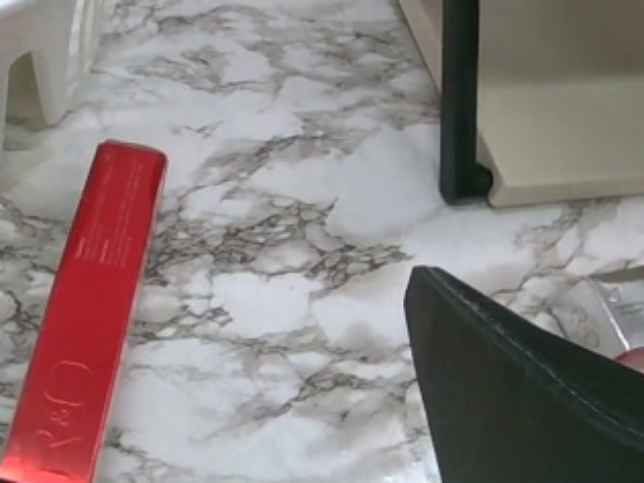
Operator: What is the depth value of point (x=204, y=5)?
Robot: 22.3 in.
Operator: depth of point (x=96, y=431)
Robot: 13.8 in.
Operator: which of point (x=575, y=361) and point (x=257, y=90) does the camera see from farther away
Robot: Point (x=257, y=90).
Operator: Based on this photo, what's the distance between point (x=204, y=5) and point (x=575, y=361)?
Robot: 20.2 in.
Operator: Could you figure out which of point (x=210, y=245) and point (x=369, y=74) is farther away?
Robot: Point (x=369, y=74).
Operator: If you measured straight from point (x=422, y=25) to point (x=257, y=90) with a ruler, what would you get?
Robot: 5.5 in.
Operator: Estimate the distance that separates point (x=96, y=431) and point (x=369, y=74).
Robot: 13.0 in.
Operator: Give me the range from the camera to point (x=422, y=25).
Robot: 23.2 in.
